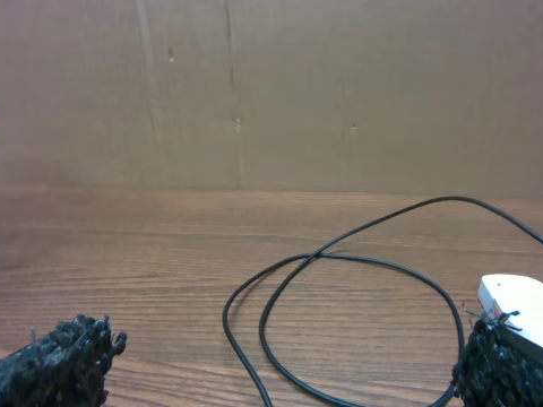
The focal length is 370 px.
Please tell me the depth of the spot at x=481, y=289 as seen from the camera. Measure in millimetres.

The depth is 364 millimetres.

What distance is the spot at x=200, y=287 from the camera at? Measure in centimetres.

Its depth is about 41.7 centimetres.

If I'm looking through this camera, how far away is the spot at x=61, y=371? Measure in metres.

It's 0.077 metres away.

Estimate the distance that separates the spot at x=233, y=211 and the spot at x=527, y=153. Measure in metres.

0.473 metres

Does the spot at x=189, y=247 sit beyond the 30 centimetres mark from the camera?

yes

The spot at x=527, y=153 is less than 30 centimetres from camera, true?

no

